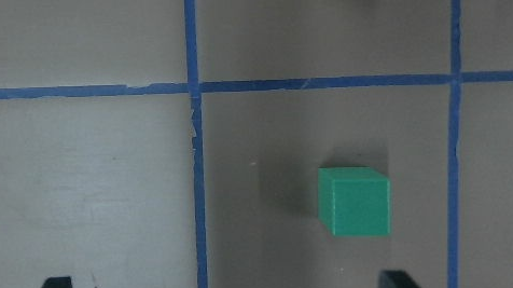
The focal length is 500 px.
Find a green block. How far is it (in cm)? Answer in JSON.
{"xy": [354, 194], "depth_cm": 43.1}
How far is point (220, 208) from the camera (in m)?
0.48
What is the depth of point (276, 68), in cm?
46.5
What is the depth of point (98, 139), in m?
0.47
